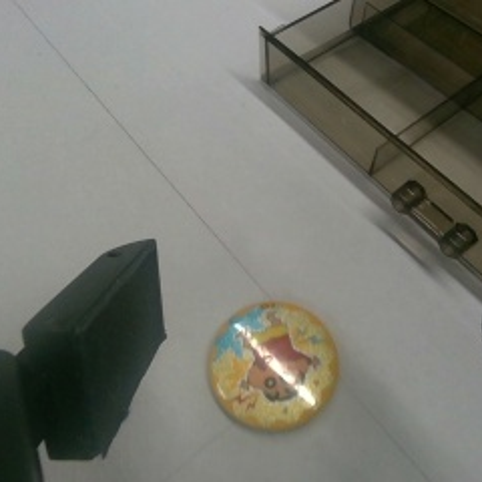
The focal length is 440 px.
Width of the round domed badge at (274, 356) please. I need it in cm. 4.3 cm
From this vantage point, how far off is the round domed badge at (274, 356) (cm)? 14.8 cm
